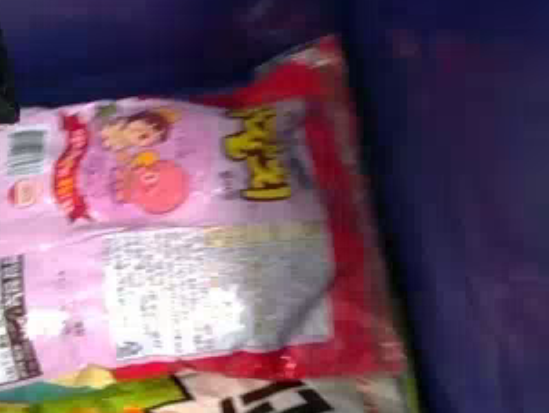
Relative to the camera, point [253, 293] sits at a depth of 31.8 cm.
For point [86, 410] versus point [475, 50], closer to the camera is point [475, 50].
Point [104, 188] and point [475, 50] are 17.5 cm apart.
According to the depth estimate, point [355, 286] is 33.3 cm from the camera.
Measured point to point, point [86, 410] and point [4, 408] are 3.6 cm apart.
